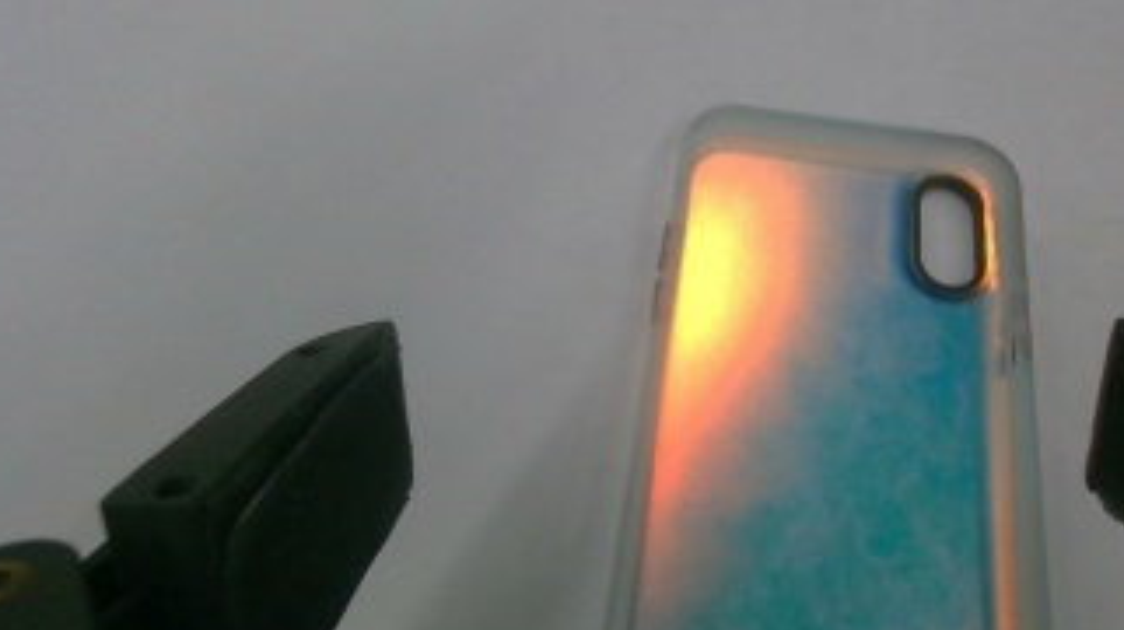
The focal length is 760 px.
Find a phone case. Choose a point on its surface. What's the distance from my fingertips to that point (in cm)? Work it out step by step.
Where the fingertips would meet: pixel (735, 355), depth ≈ 11.4 cm
Phone case: pixel (831, 586), depth ≈ 13.7 cm
Forward = object depth − fingertip depth = 13.7 − 11.4 = 2.3 cm
Right of the fingertips ≈ 2.0 cm
Down from the fingertips ≈ 4.3 cm
Straight-line distance = √(forward² + right² + down²) = √(2.3² + 2.0² + 4.3²) = 5.3 cm
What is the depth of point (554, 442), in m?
0.146
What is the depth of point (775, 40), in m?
0.194
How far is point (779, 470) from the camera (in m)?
0.146
